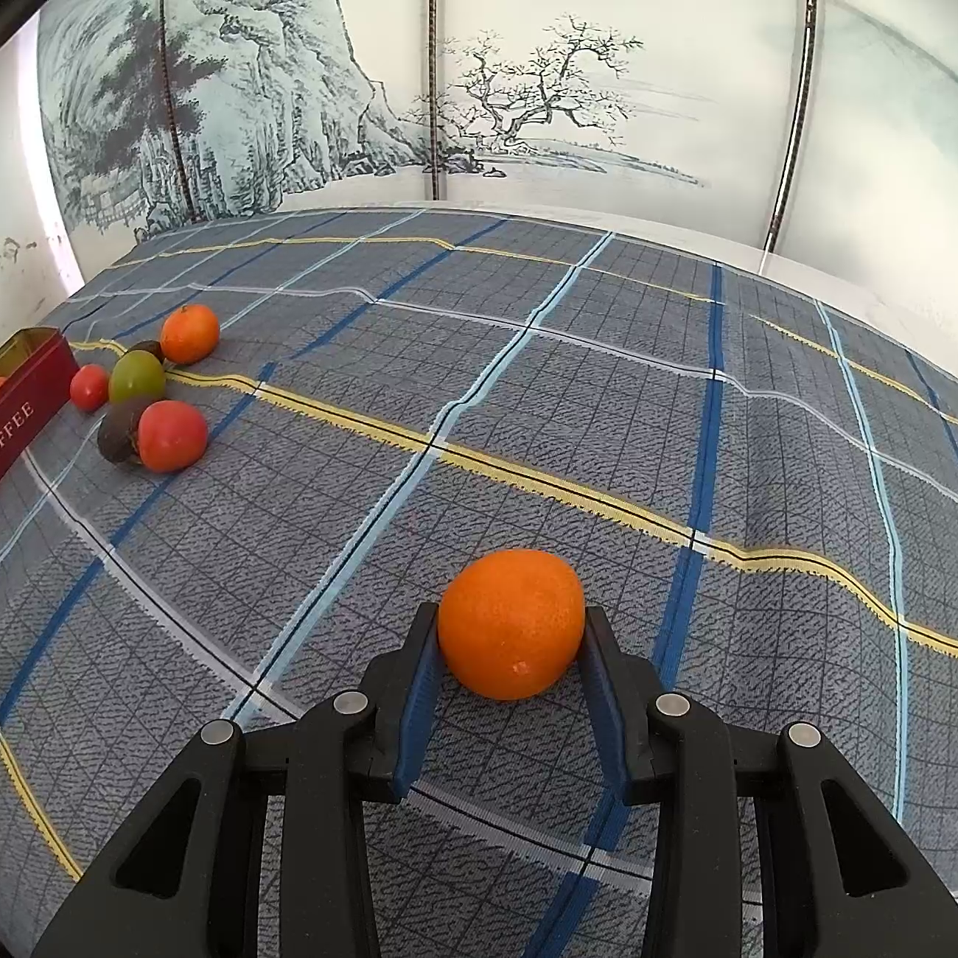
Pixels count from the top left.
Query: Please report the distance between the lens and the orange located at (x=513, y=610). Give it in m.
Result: 0.103 meters
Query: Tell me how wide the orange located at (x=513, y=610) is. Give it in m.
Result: 0.036 meters
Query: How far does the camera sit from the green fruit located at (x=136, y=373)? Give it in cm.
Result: 17.6 centimeters
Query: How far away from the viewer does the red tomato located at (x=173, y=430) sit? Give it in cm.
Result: 15.4 centimeters
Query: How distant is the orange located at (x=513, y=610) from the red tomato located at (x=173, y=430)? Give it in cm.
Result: 16.3 centimeters
